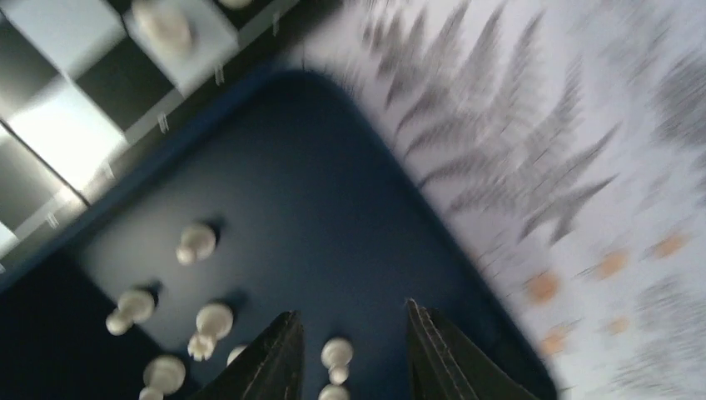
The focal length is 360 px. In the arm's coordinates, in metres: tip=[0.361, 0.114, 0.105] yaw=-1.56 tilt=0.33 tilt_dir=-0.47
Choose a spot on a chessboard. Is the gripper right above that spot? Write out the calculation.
Chessboard: at (101, 95)
Going straight down, the gripper lands at: (336, 243)
Gap right in the image ≈ -0.096 m
Gap up in the image ≈ 0.072 m
Image right, in the arm's axes = (cos(yaw), sin(yaw)) = (cos(-1.56), sin(-1.56)) = (0.011, -1.000)
Image up, in the arm's axes = (-sin(yaw), cos(yaw)) = (1.000, 0.011)
Move = gap right · image right + gap up · image up = -0.096 · (0.011, -1.000) + 0.072 · (1.000, 0.011) = (0.071, 0.097) m
Target = tip + move = (0.361, 0.114) + (0.071, 0.097) = (0.432, 0.211) m
Distance to move = √(0.071² + 0.097²) = 0.120 m
Lined up (within 0.02 m)? 0.120 ≥ 0.02, so no
